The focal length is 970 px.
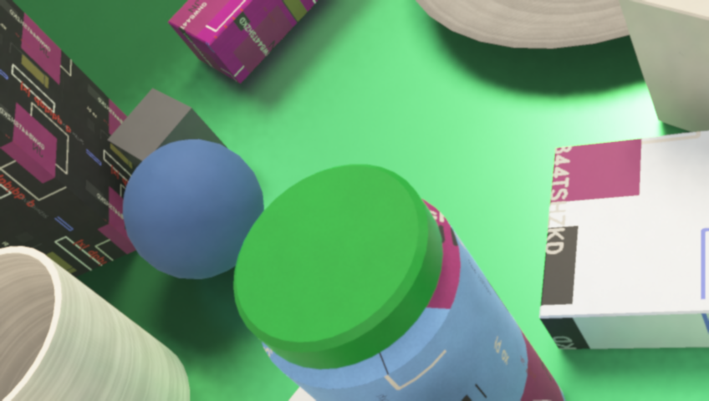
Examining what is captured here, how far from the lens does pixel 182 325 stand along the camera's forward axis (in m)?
0.47

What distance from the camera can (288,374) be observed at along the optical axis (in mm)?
277

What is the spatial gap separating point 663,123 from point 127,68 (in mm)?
343

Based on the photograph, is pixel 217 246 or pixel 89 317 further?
pixel 217 246

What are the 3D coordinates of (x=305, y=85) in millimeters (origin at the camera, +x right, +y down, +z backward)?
(-27, -63, -532)

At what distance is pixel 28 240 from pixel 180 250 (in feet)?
0.35

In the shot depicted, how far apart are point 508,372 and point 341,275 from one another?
7.3 cm

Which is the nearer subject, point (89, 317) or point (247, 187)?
point (89, 317)

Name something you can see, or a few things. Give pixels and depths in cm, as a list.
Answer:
- ball (191, 208): 43.3 cm
- jar (379, 297): 25.3 cm

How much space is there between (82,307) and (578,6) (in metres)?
0.27

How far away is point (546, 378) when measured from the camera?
339mm

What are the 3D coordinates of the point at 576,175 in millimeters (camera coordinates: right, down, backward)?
(88, -10, -387)

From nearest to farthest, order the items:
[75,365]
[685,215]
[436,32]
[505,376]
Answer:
[505,376] → [685,215] → [75,365] → [436,32]

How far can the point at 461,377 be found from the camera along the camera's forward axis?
281 millimetres

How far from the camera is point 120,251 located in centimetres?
51.6

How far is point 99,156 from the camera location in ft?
1.70

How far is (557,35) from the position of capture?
44.8cm

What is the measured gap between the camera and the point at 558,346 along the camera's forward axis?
378 millimetres
